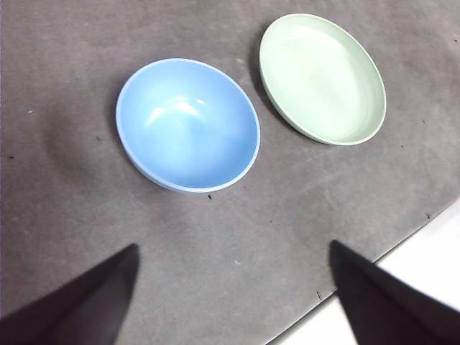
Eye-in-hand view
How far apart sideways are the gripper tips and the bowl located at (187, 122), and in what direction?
Left 0.053 m.

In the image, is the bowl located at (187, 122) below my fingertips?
No.

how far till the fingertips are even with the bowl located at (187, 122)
0.246 m.

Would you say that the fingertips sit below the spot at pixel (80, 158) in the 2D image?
Yes.

